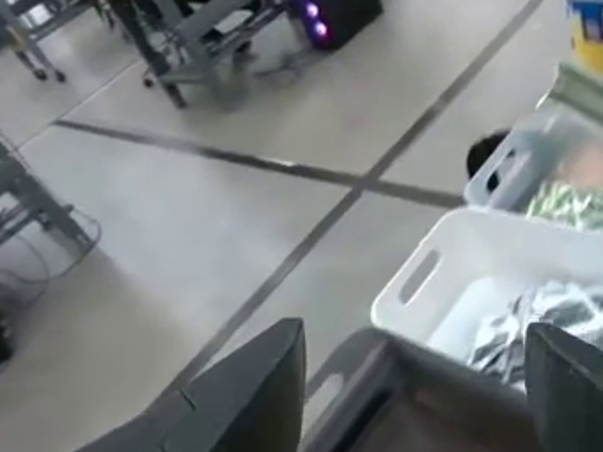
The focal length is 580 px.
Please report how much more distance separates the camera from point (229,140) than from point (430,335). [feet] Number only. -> 9.0
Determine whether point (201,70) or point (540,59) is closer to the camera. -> point (540,59)
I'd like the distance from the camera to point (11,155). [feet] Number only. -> 9.1
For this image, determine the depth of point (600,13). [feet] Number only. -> 1.6
